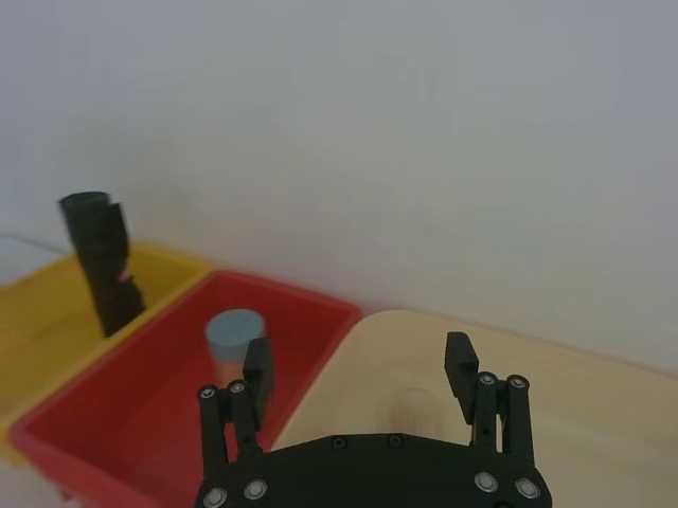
In the depth comparison of point (541, 164) and point (314, 292), the closer one is point (541, 164).
Point (21, 100) appears at a camera distance of 52.3 cm.
The range offset of point (201, 130) beyond point (316, 469) is 32.9 cm.
Point (468, 152) has a depth from the camera of 33.1 cm.
In this image, the depth of point (25, 261) is roughly 59.5 cm.
